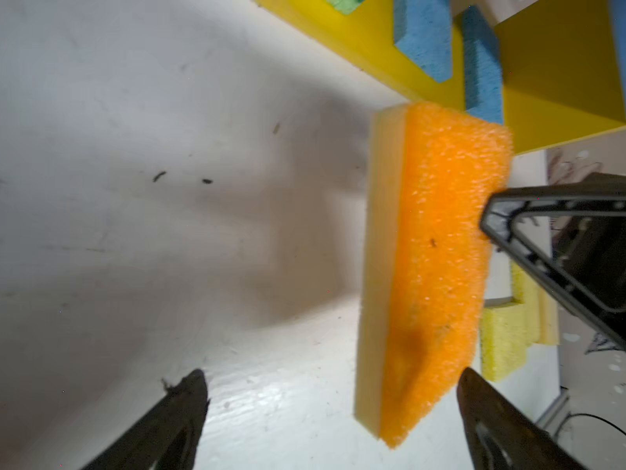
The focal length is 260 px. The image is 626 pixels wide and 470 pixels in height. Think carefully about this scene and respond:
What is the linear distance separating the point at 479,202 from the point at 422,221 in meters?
0.038

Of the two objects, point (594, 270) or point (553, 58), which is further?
point (553, 58)

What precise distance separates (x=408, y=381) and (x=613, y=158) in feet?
2.543

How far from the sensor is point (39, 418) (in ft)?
0.319

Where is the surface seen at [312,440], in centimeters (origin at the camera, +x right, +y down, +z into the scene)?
(0.0, 11.3, 15.8)

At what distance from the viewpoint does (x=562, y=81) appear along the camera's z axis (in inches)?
12.42

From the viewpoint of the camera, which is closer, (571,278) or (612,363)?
(571,278)

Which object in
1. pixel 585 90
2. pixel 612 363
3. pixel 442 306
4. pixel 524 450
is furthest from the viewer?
pixel 612 363

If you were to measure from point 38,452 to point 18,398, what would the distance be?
0.062 ft

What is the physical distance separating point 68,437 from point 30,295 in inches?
1.91

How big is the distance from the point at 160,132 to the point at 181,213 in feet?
0.113

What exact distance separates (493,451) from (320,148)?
159 mm

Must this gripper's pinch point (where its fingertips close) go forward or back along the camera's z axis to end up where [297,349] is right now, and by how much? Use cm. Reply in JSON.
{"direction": "forward", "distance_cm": 6.1}

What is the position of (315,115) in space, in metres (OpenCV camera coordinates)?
(0.002, -0.074, 0.175)

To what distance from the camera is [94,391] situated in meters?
0.105

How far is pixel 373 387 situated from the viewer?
0.099 metres

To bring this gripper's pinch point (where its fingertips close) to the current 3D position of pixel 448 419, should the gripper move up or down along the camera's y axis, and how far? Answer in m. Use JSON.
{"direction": "down", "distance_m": 0.117}

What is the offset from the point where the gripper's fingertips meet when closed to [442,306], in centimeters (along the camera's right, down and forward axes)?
(4.6, -2.3, 0.7)

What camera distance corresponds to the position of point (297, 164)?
6.46 inches

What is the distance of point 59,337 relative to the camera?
0.331 feet

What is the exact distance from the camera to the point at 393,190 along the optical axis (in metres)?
0.084

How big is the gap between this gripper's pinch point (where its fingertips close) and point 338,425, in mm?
100

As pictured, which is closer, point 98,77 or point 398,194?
point 398,194

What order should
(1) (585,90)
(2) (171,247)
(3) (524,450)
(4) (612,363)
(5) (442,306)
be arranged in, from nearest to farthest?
(3) (524,450), (5) (442,306), (2) (171,247), (1) (585,90), (4) (612,363)

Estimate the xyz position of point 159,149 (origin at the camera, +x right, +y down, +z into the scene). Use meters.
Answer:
(-0.068, -0.036, 0.121)

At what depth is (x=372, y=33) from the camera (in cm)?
19.7

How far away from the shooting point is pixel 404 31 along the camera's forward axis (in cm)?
20.3
